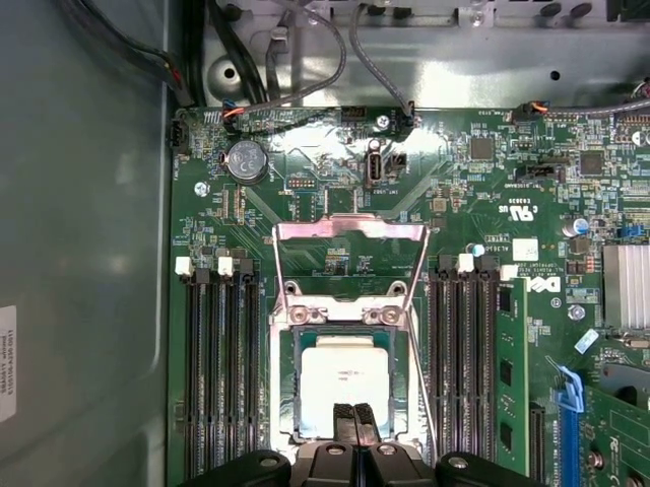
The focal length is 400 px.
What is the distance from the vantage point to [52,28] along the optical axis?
0.400 feet

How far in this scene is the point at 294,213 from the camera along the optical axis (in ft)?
0.687

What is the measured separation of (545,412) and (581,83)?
0.597 ft

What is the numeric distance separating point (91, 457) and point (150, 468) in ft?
0.209

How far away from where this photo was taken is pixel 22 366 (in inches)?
4.37

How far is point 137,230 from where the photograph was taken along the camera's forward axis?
0.592ft

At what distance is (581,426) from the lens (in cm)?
19.1

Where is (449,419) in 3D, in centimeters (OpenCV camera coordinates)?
(6.3, 8.7, 20.2)

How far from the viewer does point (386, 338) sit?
0.659 ft

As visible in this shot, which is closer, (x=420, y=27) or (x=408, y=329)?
(x=408, y=329)

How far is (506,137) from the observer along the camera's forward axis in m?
0.211

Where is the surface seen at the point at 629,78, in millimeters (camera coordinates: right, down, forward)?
(172, -96, 225)

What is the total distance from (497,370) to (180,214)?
180 millimetres

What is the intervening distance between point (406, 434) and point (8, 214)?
189mm

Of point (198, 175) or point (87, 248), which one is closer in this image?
point (87, 248)

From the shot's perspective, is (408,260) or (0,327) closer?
(0,327)

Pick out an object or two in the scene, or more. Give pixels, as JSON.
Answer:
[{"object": "cpu cover", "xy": [349, 229]}]

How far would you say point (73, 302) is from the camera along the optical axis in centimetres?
13.4
